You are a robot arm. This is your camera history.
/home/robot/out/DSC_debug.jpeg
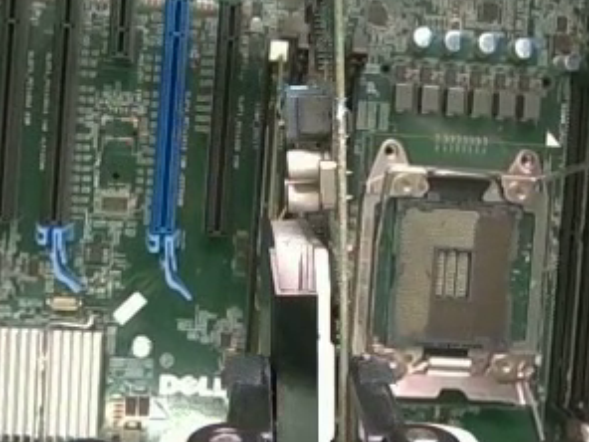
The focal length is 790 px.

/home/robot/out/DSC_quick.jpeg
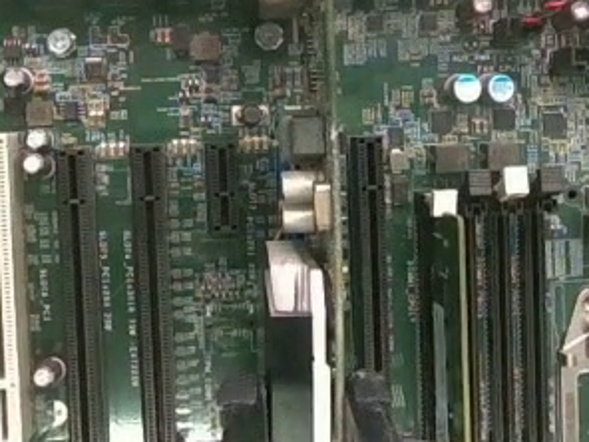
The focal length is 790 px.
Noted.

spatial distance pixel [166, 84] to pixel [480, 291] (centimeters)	10.8
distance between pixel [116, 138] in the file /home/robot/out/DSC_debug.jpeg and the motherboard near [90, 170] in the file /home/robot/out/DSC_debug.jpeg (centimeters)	1.6
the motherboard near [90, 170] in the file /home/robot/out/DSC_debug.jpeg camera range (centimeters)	29.7
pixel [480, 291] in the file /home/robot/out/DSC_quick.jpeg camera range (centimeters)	23.1
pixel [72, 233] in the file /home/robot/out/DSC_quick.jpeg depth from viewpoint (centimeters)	21.7
